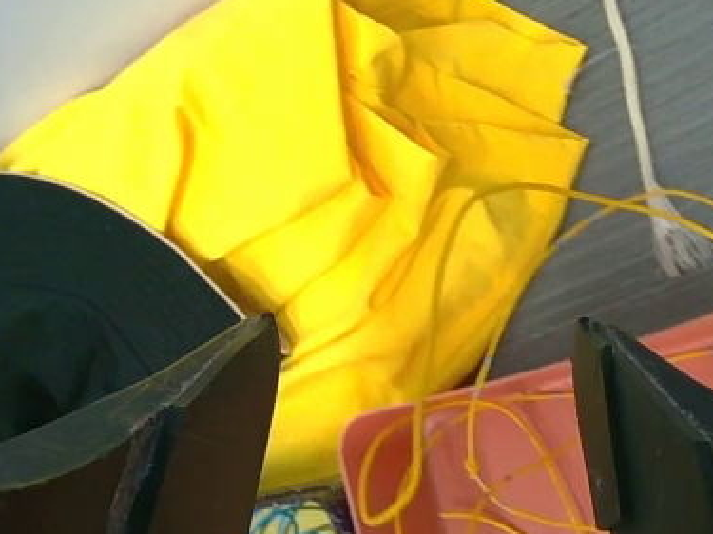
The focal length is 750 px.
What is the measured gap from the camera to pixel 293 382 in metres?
0.347

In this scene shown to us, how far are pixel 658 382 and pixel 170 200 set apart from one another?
0.267 metres

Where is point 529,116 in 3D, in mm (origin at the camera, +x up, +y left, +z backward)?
(64, -73, -309)

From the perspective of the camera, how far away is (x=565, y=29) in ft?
1.031

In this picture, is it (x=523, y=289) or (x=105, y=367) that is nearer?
(x=523, y=289)

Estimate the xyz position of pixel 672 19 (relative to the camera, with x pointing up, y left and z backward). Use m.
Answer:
(0.101, -0.129, -0.289)

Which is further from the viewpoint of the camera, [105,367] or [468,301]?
[105,367]

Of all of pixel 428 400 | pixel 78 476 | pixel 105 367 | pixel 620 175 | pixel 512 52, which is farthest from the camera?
pixel 105 367

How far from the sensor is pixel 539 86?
1.017 feet

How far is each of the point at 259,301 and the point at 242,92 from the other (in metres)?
0.099

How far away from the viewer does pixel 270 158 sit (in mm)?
302

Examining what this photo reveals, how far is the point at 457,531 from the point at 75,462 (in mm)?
269

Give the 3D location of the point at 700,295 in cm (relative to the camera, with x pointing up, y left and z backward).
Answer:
(-1.1, -13.2, -27.3)

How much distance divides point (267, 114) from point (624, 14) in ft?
0.507

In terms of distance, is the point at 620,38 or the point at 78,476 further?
the point at 620,38

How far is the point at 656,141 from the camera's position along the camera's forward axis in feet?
0.944

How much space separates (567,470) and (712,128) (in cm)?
14.8

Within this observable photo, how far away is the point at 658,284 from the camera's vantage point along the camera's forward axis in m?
0.282

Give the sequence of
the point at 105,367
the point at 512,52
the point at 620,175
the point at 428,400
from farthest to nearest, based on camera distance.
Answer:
the point at 105,367
the point at 512,52
the point at 620,175
the point at 428,400

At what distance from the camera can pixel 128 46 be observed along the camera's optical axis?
338 millimetres

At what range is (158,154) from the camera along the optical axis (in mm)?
328

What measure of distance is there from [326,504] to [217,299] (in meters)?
0.101

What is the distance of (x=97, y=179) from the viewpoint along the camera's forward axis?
35.1 centimetres
